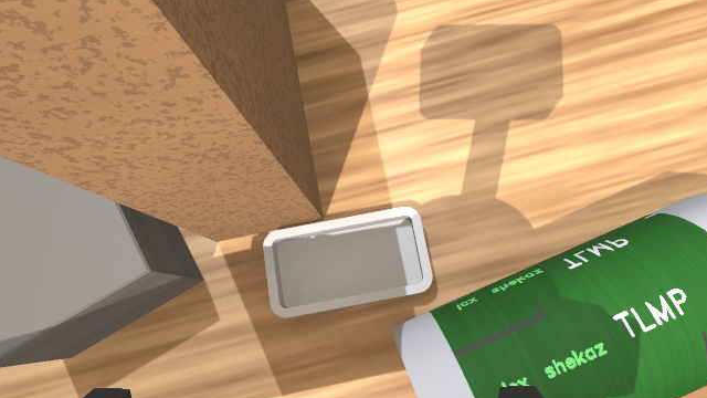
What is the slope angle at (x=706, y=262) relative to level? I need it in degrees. 21
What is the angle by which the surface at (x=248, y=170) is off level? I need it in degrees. 90
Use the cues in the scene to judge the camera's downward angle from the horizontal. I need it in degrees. 74
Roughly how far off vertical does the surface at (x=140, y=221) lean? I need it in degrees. 0
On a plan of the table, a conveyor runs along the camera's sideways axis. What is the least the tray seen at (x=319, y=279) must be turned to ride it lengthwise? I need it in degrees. 10
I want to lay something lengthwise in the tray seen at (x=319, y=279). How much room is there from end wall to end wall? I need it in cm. 6
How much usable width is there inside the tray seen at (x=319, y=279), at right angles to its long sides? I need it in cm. 3
